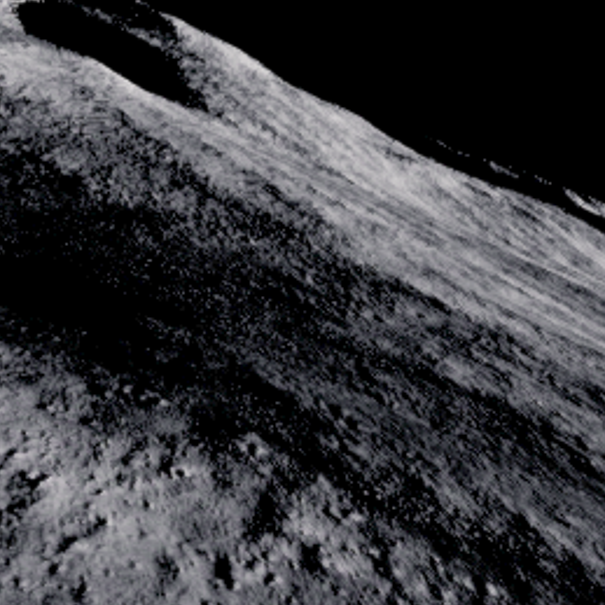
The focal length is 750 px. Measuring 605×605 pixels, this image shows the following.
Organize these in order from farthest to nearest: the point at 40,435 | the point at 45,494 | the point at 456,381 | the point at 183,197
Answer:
the point at 183,197
the point at 456,381
the point at 40,435
the point at 45,494

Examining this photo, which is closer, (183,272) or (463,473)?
(463,473)

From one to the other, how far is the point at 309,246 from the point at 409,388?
39.9 m

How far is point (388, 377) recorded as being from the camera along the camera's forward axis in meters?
40.0

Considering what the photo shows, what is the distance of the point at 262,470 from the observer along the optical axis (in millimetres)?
23827

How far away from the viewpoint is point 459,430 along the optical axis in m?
34.2

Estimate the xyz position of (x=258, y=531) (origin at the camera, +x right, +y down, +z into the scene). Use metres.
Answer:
(-0.89, 5.36, 19.60)

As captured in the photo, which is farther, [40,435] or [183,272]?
[183,272]

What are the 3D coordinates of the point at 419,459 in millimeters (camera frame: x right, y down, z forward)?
(4598, 5697, 29123)

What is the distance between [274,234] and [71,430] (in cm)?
5479

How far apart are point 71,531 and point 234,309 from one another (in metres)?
29.2

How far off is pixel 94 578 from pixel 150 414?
36.0 ft

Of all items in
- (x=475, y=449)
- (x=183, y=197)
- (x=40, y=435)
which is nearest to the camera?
(x=40, y=435)

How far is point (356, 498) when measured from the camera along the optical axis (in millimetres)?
23597

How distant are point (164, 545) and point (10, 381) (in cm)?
1111

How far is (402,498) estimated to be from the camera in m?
24.7

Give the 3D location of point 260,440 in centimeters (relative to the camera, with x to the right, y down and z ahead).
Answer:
(-118, 440, 2655)

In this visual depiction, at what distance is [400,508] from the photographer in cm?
2388

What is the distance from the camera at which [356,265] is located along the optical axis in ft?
250

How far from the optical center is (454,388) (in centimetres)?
4150

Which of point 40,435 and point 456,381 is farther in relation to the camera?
point 456,381

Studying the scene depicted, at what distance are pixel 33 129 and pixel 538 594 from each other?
75.5 metres

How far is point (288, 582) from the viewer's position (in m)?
17.6
